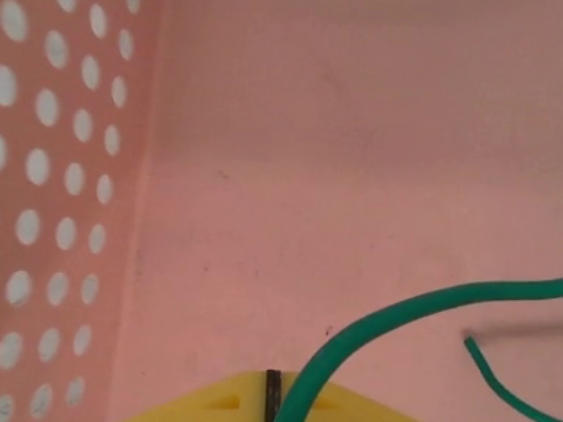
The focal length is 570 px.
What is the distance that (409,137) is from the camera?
0.173 metres

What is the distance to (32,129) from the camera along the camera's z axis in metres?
0.134

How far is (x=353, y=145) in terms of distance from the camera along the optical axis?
0.175m

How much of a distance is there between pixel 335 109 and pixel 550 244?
0.074 m

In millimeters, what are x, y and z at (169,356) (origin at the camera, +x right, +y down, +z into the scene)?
(-35, 46, 176)

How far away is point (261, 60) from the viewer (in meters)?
0.183

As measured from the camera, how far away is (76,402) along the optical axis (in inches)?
6.31

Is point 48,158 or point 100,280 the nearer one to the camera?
point 48,158

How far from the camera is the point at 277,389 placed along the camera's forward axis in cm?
8.1

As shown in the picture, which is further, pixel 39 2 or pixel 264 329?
pixel 264 329

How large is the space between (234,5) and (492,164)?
0.315 feet

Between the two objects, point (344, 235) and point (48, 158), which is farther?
point (344, 235)

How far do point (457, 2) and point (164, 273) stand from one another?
0.124 metres

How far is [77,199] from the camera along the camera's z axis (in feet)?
0.505

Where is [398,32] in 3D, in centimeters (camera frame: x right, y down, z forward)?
(3.6, -5.5, 17.7)

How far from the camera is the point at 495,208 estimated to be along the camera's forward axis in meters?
0.166

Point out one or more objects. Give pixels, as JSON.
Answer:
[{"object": "green cable", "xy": [446, 293]}]

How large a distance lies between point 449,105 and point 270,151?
2.20 inches
